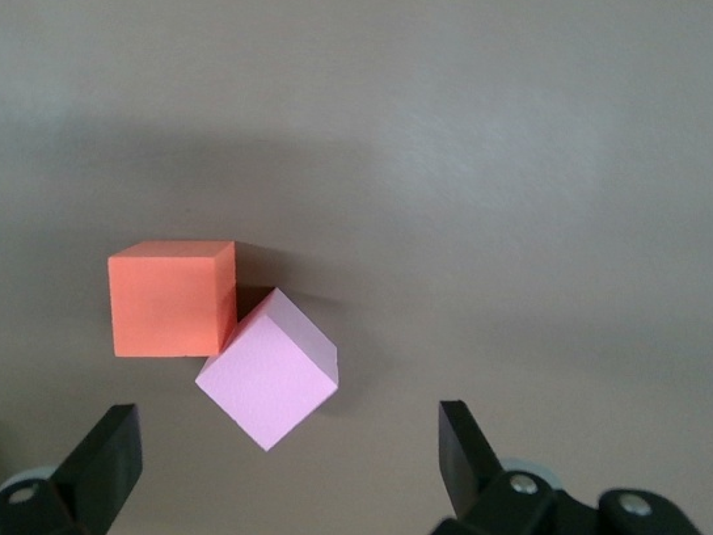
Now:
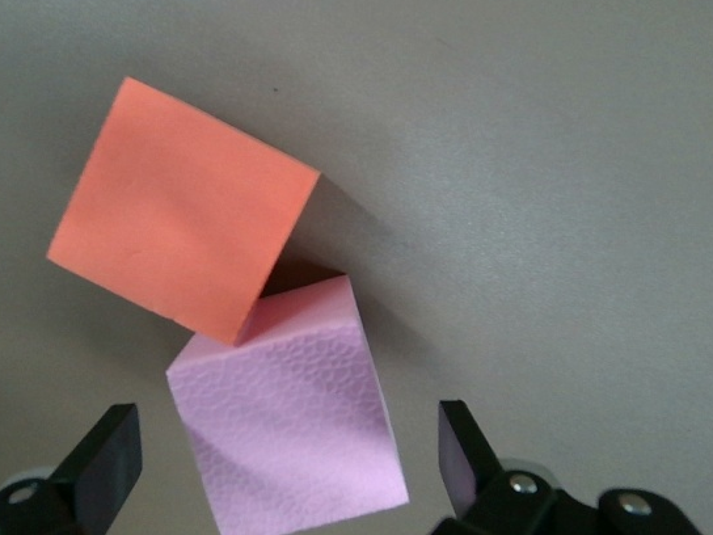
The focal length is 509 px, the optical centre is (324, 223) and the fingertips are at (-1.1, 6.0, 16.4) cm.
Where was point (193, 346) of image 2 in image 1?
[204, 364]
